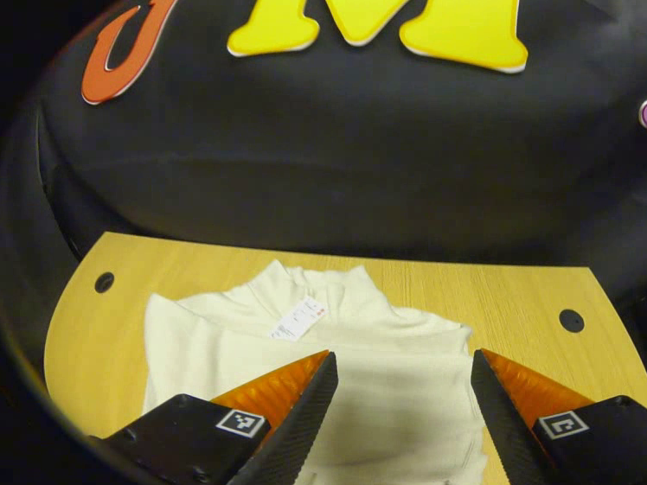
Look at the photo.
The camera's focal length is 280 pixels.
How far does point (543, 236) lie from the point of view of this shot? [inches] 12.8 inches
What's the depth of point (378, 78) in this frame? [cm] 23.8 centimeters
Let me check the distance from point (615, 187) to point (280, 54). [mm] 515 millimeters
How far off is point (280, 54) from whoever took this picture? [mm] 239 millimeters
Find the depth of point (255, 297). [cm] 36.5 centimeters
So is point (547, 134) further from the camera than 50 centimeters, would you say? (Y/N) N
